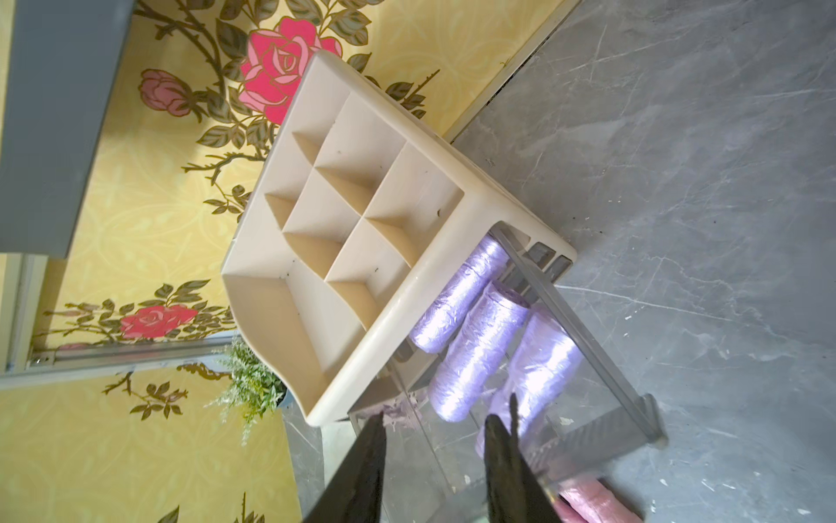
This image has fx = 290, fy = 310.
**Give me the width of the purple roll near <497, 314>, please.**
around 3.6 centimetres

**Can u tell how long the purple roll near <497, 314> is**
around 10.5 centimetres

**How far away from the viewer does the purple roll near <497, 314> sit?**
around 20.1 centimetres

